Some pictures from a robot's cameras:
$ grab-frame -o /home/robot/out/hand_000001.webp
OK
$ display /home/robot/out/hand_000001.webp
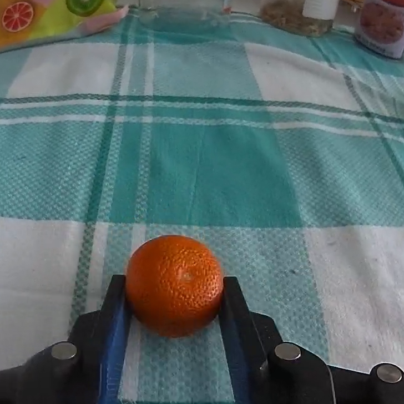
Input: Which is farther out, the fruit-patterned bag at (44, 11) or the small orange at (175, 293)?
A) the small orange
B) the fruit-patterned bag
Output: B)
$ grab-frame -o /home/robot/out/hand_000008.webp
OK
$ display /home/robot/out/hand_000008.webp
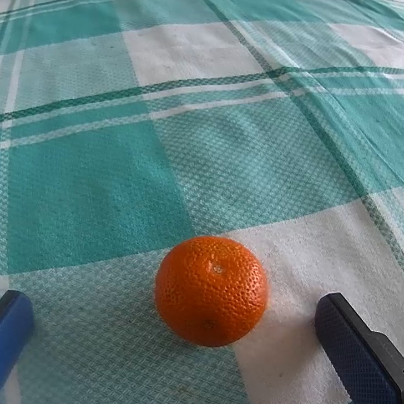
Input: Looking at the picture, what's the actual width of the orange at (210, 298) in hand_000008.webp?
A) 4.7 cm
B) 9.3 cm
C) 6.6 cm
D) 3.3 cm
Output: D)
